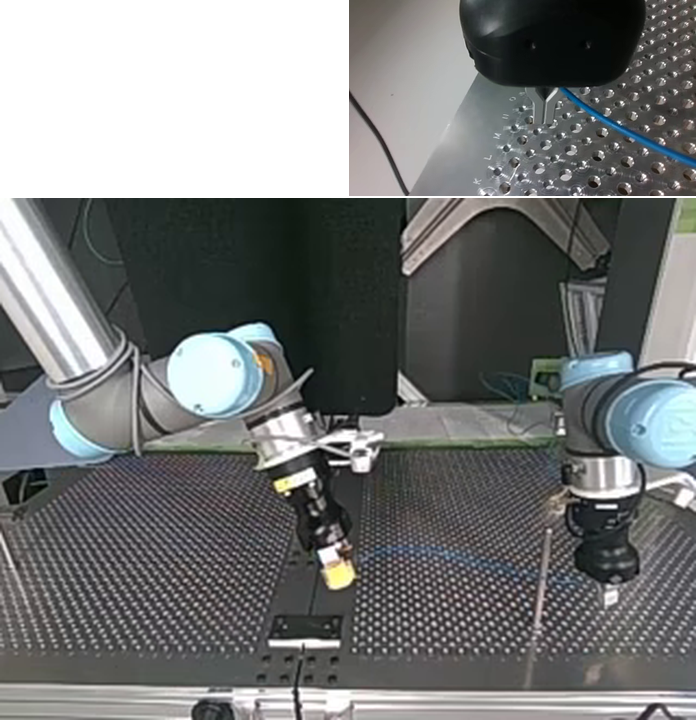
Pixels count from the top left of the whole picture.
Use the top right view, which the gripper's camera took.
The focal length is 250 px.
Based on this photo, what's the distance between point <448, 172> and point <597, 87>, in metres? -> around 0.147 m
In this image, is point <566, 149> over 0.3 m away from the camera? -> no
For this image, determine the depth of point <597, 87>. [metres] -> around 0.224 m
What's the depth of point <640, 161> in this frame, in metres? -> around 0.179 m
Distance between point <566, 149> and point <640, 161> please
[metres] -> around 0.053 m
